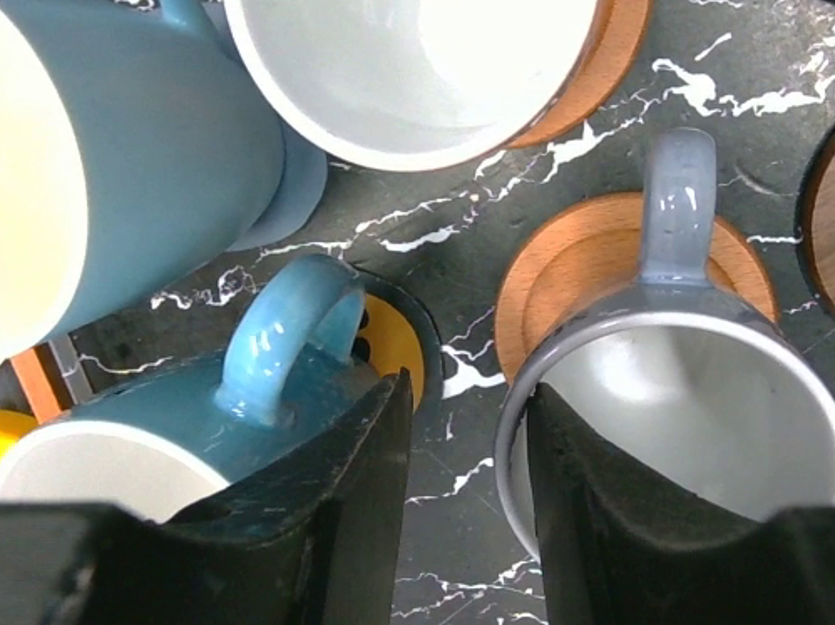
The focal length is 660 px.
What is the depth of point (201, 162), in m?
0.16
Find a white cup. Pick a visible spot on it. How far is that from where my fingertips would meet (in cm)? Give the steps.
Where the fingertips would meet: at (466, 396), depth ≈ 14.9 cm
White cup: at (410, 34), depth ≈ 18.3 cm
Forward = object depth - fingertip depth = 18.3 - 14.9 = 3.4 cm
Right of the fingertips ≈ -1.6 cm
Down from the fingertips ≈ -9.7 cm
Total distance = √(forward² + right² + down²) = √(3.4² + (-1.6)² + (-9.7)²) = 10.4 cm
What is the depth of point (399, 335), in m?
0.23
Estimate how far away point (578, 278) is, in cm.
21.0
